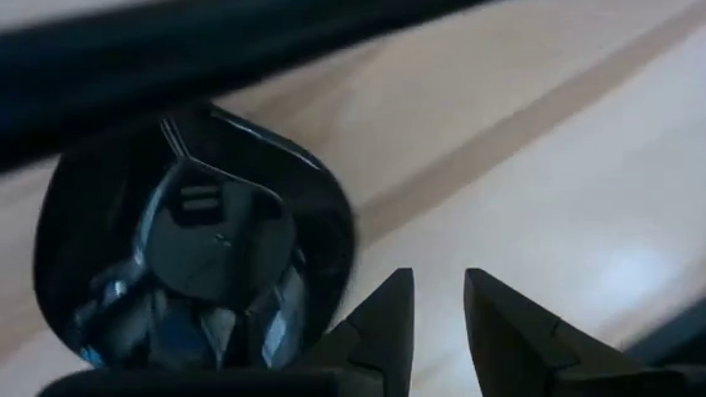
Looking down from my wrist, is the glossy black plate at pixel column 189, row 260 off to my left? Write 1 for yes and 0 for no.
1
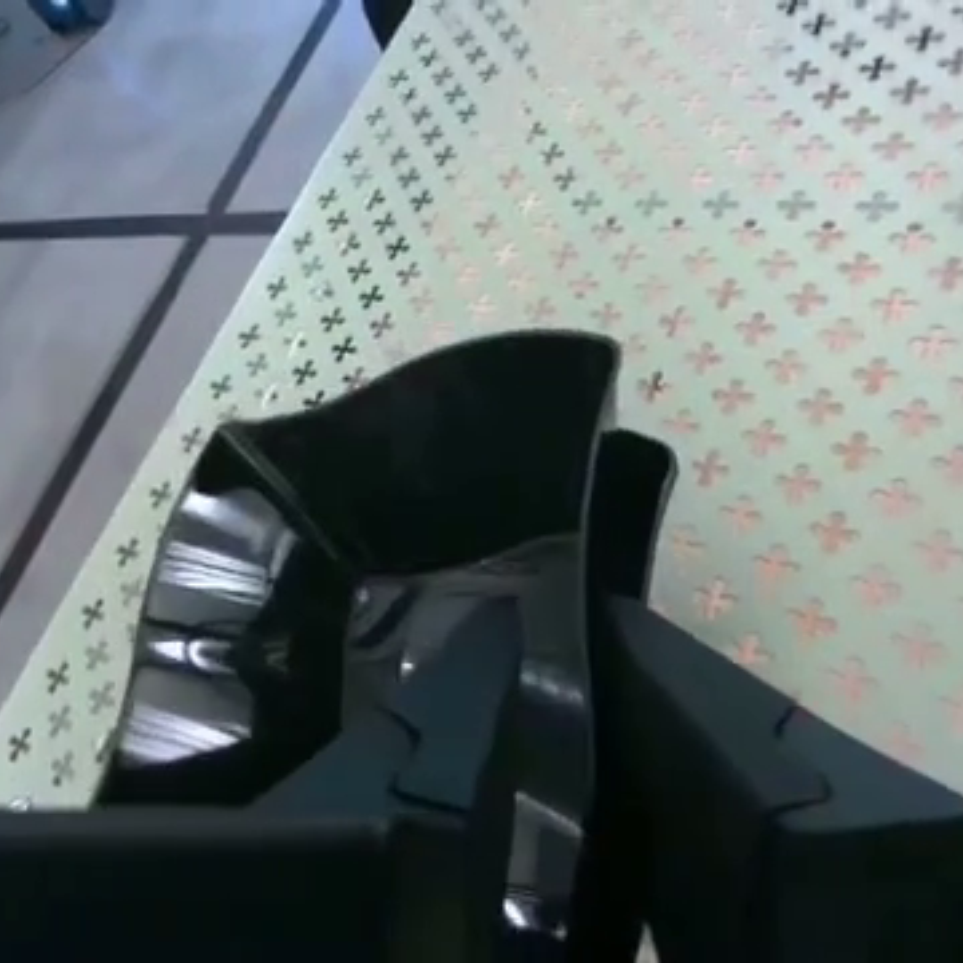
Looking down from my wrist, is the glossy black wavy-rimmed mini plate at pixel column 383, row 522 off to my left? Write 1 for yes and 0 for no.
1
